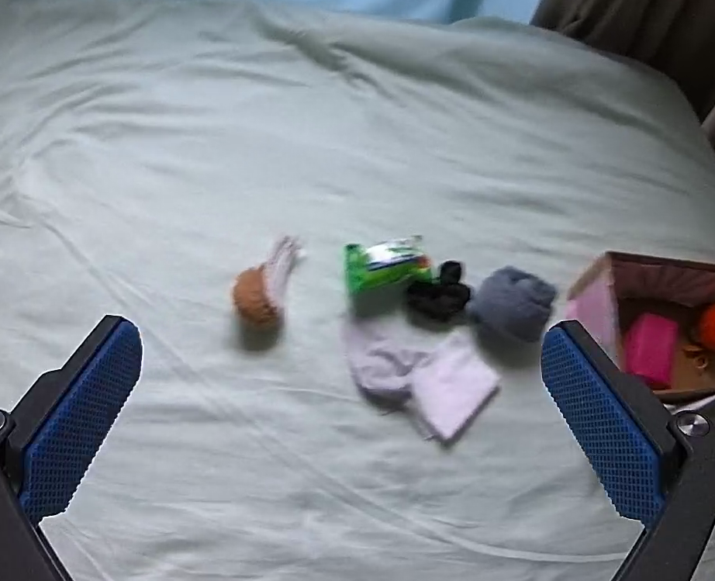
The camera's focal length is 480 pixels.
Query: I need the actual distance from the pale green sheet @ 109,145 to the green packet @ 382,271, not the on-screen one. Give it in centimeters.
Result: 40.1 centimeters
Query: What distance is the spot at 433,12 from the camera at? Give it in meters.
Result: 0.960 meters
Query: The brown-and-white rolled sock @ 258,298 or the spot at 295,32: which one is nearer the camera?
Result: the brown-and-white rolled sock @ 258,298
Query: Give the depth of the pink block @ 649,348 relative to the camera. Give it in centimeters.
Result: 49.7 centimeters
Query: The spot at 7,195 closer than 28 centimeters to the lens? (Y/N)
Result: N
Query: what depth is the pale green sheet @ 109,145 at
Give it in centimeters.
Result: 56.0 centimeters
